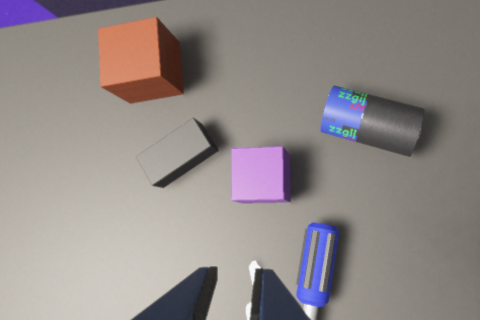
[request] How much should the hand move in the plane at right angles to the fingers to point right at the block at (140, 61)? Report lengths in cm.
[reply] 8.1 centimetres to the left, 6.4 centimetres up
[request] What left/right and up/down correction puts the battery at (372, 121) dead ahead of the jaws? Report lengths in cm.
[reply] 7.1 centimetres to the right, 2.6 centimetres up
[request] Does the screwdriver at (317, 266) appear on the left or right relative to the tool tip?
[reply] right
[request] Out of the spot at (307, 257) and the block at (176, 153), which is closer to the end effector?
[reply] the spot at (307, 257)
